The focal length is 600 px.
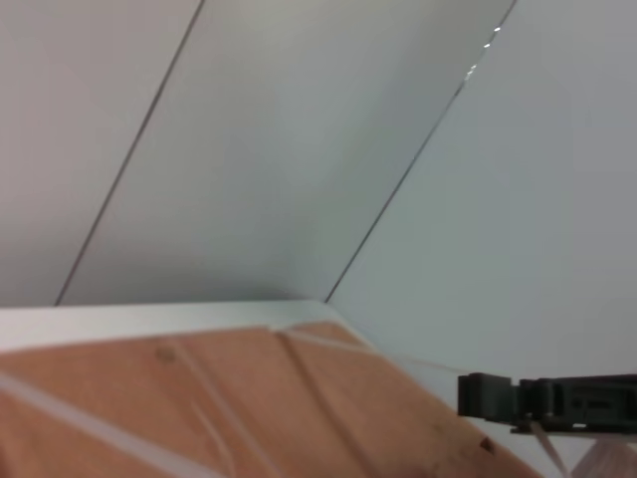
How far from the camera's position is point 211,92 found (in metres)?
0.648

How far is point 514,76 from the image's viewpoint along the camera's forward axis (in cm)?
80.0

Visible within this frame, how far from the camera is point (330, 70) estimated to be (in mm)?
715

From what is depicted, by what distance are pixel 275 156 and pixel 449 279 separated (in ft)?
0.989

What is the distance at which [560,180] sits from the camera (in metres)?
0.761

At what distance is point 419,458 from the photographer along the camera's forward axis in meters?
0.648

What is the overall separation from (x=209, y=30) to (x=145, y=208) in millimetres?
208

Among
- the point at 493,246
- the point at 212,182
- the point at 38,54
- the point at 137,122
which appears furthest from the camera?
the point at 493,246

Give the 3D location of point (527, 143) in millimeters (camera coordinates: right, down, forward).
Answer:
(277, -126, 787)

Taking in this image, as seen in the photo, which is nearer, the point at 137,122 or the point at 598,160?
the point at 137,122

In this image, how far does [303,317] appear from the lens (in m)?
0.871

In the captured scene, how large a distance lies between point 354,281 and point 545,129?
34.7 centimetres

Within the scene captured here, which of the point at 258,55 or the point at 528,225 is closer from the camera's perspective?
the point at 258,55

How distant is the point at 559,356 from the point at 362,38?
17.88 inches

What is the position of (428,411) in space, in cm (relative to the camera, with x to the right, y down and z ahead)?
(14.6, 21.3, 76.4)

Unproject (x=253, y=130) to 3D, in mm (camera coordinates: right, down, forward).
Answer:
(-68, -129, 704)

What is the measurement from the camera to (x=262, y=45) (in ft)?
2.130

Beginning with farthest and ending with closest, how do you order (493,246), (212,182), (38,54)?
(493,246) → (212,182) → (38,54)

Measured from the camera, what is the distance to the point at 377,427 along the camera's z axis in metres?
0.663

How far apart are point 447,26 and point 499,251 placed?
0.297 m

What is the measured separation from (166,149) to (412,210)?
14.99 inches

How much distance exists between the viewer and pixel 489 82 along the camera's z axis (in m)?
0.819
